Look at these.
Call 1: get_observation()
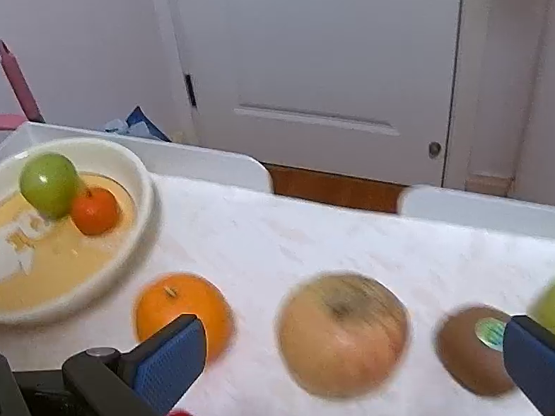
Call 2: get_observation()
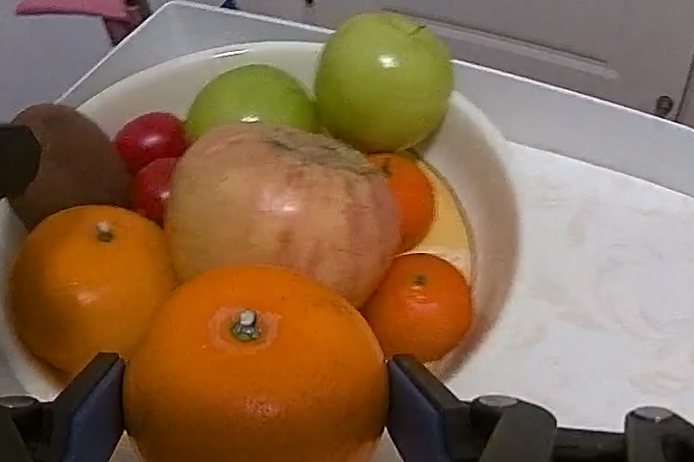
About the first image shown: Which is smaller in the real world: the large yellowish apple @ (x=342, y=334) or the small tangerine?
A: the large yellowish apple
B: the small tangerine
B
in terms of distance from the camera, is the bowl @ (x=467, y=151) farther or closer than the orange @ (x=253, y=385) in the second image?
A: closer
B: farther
B
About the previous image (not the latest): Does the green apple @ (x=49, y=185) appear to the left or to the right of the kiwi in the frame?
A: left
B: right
A
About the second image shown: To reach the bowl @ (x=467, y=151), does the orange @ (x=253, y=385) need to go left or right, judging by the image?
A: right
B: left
A
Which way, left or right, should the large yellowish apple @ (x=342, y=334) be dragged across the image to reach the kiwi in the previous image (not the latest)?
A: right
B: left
A
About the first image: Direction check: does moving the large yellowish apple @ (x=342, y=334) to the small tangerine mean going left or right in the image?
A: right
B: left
B
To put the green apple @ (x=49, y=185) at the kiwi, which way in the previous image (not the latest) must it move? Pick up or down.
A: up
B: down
B
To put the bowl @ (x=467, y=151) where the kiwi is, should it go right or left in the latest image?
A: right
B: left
B
